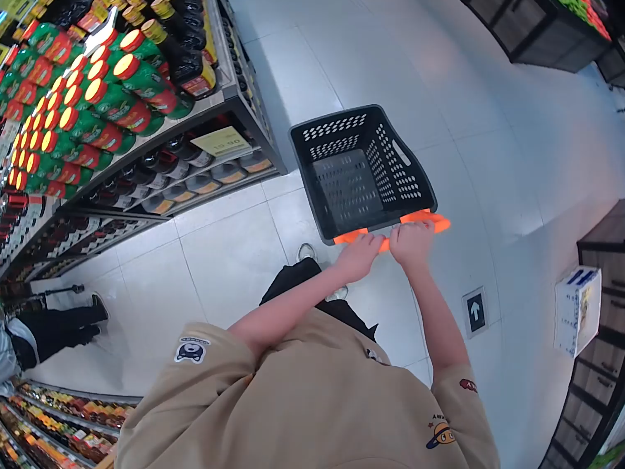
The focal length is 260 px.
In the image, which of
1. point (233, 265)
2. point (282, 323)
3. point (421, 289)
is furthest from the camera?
point (233, 265)

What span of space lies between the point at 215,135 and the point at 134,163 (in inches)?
12.37

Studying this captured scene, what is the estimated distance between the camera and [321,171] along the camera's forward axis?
1328 millimetres

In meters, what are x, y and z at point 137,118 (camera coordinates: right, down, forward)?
(-0.422, -0.290, 0.465)

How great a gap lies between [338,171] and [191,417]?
4.279ft

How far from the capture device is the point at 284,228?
1406mm

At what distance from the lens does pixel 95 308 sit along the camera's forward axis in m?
1.50

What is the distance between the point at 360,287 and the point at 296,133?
2.837 ft

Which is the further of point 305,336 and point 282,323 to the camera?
point 305,336

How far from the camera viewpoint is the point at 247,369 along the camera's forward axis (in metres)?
0.27

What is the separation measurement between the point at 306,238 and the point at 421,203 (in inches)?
28.12

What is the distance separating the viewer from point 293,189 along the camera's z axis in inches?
56.04

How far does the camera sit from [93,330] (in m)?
1.52

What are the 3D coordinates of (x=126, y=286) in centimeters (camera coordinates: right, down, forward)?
(-140.6, 38.4, 151.8)

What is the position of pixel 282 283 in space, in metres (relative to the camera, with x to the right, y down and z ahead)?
(-0.096, 0.159, 0.807)

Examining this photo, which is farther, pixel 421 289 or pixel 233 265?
pixel 233 265

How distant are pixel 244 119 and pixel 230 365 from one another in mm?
657

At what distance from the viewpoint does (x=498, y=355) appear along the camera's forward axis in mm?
1343

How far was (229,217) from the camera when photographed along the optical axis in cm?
145.4

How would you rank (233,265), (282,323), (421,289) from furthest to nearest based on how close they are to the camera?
(233,265)
(421,289)
(282,323)

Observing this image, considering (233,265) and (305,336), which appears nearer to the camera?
(305,336)

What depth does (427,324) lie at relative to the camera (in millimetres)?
411

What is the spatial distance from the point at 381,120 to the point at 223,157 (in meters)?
0.63
